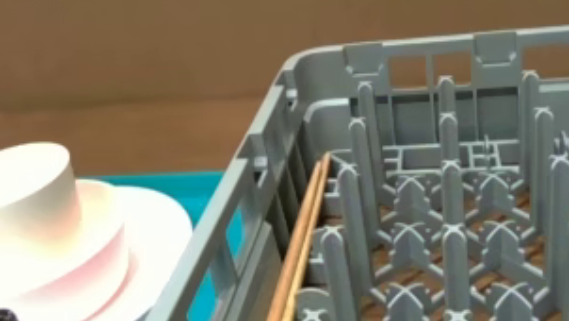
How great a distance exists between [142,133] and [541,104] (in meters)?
0.387

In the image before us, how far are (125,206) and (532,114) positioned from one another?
0.303 m

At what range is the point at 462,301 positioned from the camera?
32.7 cm

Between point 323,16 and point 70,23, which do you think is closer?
point 323,16

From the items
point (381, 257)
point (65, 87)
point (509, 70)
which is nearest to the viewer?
point (381, 257)

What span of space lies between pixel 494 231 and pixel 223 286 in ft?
0.526

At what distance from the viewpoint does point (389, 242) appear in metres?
0.390

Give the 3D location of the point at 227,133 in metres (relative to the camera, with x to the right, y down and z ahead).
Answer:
(-0.055, -0.027, 0.597)

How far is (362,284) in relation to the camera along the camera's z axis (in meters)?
0.356

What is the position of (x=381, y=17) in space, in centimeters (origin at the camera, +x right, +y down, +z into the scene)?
(9.5, -13.9, 58.3)

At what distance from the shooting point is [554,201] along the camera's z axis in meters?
0.309

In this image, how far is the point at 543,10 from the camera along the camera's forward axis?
0.542 metres

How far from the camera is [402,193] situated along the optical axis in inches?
16.09

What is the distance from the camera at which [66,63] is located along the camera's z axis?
27.59 inches

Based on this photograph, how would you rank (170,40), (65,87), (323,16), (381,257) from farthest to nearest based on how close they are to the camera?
(65,87), (170,40), (323,16), (381,257)

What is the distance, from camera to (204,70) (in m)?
0.661

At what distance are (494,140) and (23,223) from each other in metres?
0.323

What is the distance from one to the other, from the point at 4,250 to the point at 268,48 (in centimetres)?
35.0

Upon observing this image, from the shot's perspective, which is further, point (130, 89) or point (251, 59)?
point (130, 89)

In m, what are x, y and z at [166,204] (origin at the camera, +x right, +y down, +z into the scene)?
(-0.083, 0.031, 0.445)

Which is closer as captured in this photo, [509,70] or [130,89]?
[509,70]

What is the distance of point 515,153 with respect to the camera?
44.9cm

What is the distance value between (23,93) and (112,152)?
20.9cm
